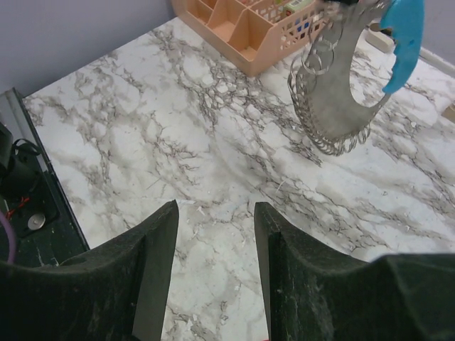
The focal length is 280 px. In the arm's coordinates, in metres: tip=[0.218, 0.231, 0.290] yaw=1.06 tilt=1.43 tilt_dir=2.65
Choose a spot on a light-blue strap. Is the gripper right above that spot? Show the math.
Light-blue strap: pixel (405, 15)
Going straight down, the gripper lands at: (244, 288)
Error right in the picture ~ 0.144 m
Error up in the picture ~ 0.145 m
Picture right, in the arm's axes = (cos(yaw), sin(yaw)) = (cos(1.06), sin(1.06)) = (0.489, 0.872)
Picture up, in the arm's axes = (-sin(yaw), cos(yaw)) = (-0.872, 0.489)
Move = error right * picture right + error up * picture up = 0.144 * (0.489, 0.872) + 0.145 * (-0.872, 0.489) = (-0.056, 0.196) m
Target = tip + move = (0.218, 0.231) + (-0.056, 0.196) = (0.162, 0.427) m
Length of the move = sqrt((-0.056)**2 + 0.196**2) = 0.204 m
Lined up (within 0.02 m)? 0.204 >= 0.02, so no
